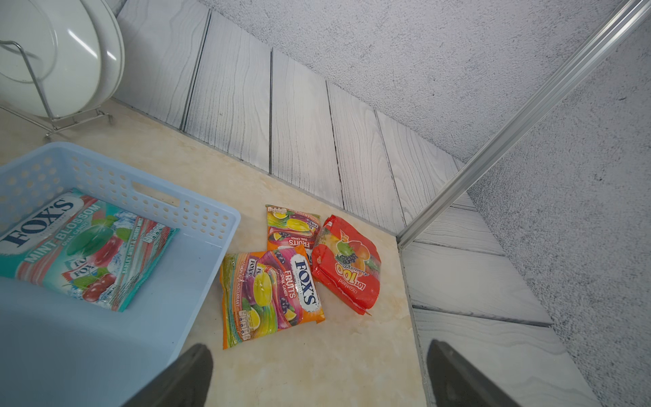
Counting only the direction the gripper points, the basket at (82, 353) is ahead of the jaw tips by 0.092 meters.
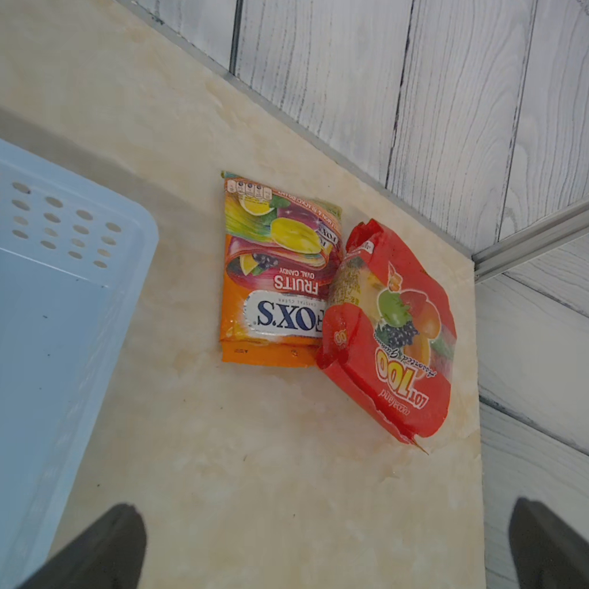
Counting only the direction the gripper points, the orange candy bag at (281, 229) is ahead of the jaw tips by 0.268 meters.
